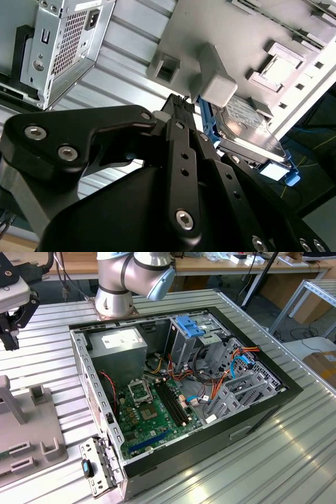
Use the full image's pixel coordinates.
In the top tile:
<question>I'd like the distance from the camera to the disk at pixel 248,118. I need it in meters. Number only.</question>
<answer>0.302</answer>
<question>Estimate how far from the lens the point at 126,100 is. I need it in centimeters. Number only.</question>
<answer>39.2</answer>
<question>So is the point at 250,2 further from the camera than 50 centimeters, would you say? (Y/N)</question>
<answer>N</answer>
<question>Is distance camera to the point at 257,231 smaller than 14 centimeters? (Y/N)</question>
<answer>Y</answer>
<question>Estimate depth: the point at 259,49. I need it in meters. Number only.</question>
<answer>0.328</answer>
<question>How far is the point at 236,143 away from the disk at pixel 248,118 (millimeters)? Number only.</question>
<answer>75</answer>
